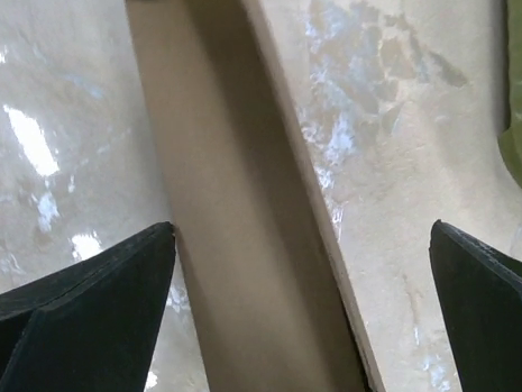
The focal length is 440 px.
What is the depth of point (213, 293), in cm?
14.1
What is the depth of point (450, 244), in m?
0.127
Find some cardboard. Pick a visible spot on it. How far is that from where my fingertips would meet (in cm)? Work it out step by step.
Where the fingertips would meet: at (301, 230), depth ≈ 14.9 cm
Cardboard: at (282, 362), depth ≈ 13.8 cm
Ahead = object depth − fingertip depth = 13.8 − 14.9 = -1.1 cm
Right of the fingertips ≈ -0.6 cm
Down from the fingertips ≈ 4.0 cm
Total distance = √(ahead² + right² + down²) = √((-1.1)² + (-0.6)² + 4.0²) = 4.2 cm
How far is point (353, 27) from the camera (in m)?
0.280
